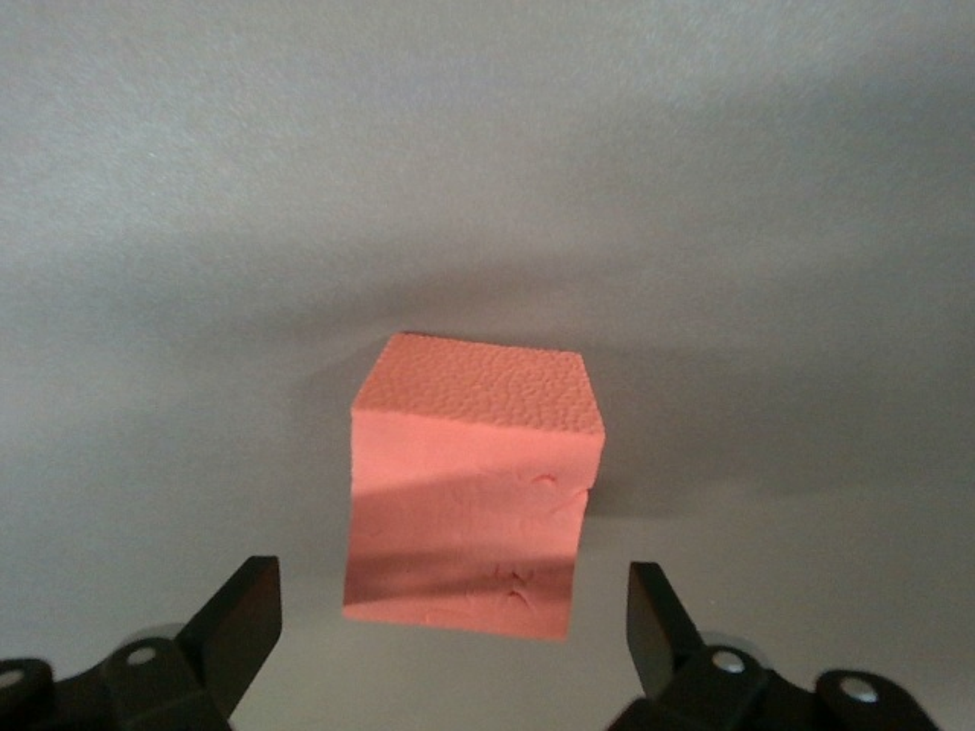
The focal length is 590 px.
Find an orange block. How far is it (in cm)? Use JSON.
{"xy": [479, 437], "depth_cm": 12.9}
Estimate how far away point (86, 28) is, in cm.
15.6
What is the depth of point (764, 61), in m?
0.152
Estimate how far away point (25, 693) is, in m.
0.093
